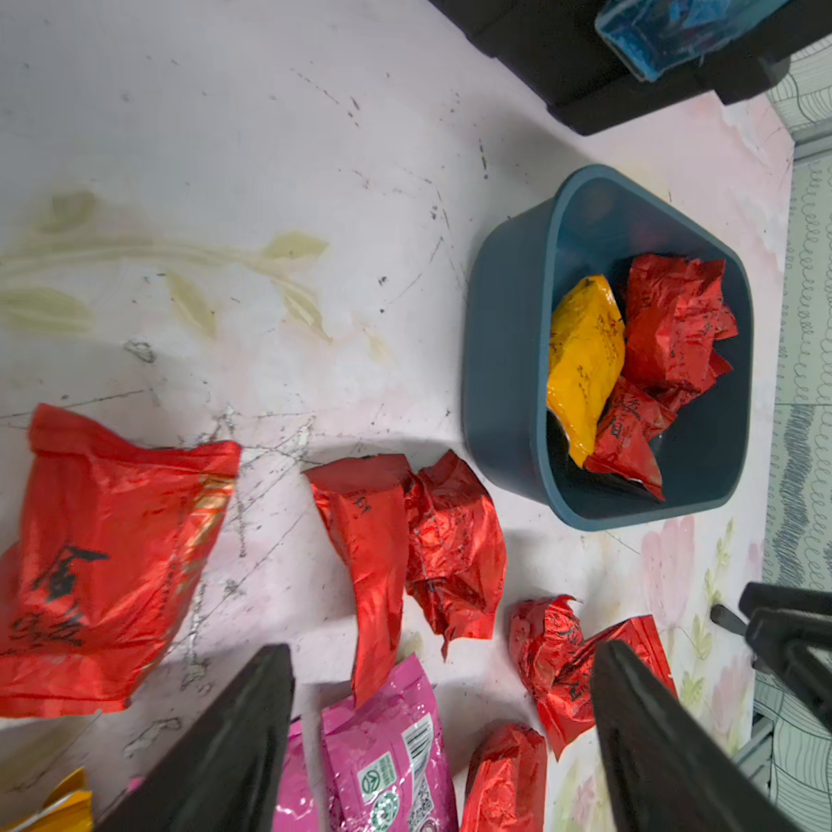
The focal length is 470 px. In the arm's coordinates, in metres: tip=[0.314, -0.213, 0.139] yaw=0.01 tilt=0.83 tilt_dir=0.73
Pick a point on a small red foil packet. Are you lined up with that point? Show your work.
Small red foil packet: pixel (356, 487)
Going straight down, the gripper lands at: (252, 548)
Gap right in the image ≈ 0.034 m
Gap up in the image ≈ 0.023 m
Image right, in the arm's axes = (cos(yaw), sin(yaw)) = (cos(0.01), sin(0.01)) = (1.000, 0.010)
Image up, in the arm's axes = (-sin(yaw), cos(yaw)) = (-0.010, 1.000)
Move = gap right × image right + gap up × image up = 0.034 × (1.000, 0.010) + 0.023 × (-0.010, 1.000) = (0.034, 0.023) m
New position = tip + move = (0.314, -0.213) + (0.034, 0.023) = (0.348, -0.190) m
Length of the move = √(0.034² + 0.023²) = 0.041 m
Lined up (within 0.02 m)? 0.041 ≥ 0.02, so no
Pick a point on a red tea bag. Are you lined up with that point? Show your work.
Red tea bag: pixel (458, 547)
Going straight down, the gripper lands at: (252, 548)
Gap right in the image ≈ 0.081 m
Gap up in the image ≈ -0.006 m
Image right, in the arm's axes = (cos(yaw), sin(yaw)) = (cos(0.01), sin(0.01)) = (1.000, 0.010)
Image up, in the arm's axes = (-sin(yaw), cos(yaw)) = (-0.010, 1.000)
Move = gap right × image right + gap up × image up = 0.081 × (1.000, 0.010) + (-0.006) × (-0.010, 1.000) = (0.081, -0.005) m
New position = tip + move = (0.314, -0.213) + (0.081, -0.005) = (0.395, -0.218) m
Length of the move = √(0.081² + (-0.005)²) = 0.081 m
Lined up (within 0.02 m)? 0.081 ≥ 0.02, so no
